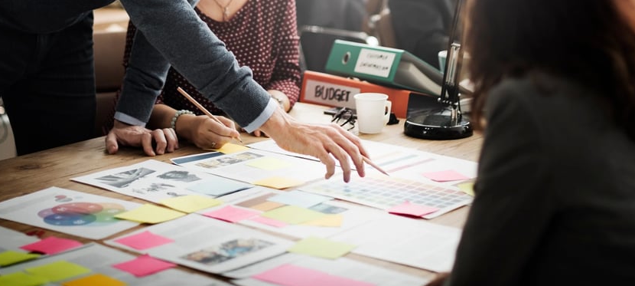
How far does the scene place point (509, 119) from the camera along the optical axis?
0.81 meters

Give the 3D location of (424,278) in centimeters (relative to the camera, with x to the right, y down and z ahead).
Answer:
(14, 18, 104)

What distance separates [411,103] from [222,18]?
1.99 feet

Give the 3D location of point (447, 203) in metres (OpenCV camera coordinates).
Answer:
(0.23, 0.11, 1.36)

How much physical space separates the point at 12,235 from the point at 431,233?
0.64 m

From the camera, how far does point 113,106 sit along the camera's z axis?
6.77 feet

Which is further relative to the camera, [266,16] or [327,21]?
[327,21]

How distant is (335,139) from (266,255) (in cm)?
41

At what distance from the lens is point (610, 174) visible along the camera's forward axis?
83cm

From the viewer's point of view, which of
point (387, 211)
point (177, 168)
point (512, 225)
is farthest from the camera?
point (177, 168)

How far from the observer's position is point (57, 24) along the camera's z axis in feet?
5.74

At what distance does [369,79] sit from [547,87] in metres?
1.35

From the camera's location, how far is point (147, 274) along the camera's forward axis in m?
1.04

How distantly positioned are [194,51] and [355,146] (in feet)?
1.14

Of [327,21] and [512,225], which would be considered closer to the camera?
[512,225]

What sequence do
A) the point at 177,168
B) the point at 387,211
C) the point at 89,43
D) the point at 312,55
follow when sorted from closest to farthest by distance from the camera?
the point at 387,211
the point at 177,168
the point at 89,43
the point at 312,55

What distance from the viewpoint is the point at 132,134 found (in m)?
1.71

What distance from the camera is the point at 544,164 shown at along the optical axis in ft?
2.60

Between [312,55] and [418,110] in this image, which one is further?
[312,55]

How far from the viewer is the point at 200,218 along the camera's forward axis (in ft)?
4.14

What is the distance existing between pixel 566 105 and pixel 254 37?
1535mm

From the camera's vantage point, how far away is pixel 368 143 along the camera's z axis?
5.83ft

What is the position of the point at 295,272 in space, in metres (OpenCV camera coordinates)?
(-0.03, 0.17, 1.05)
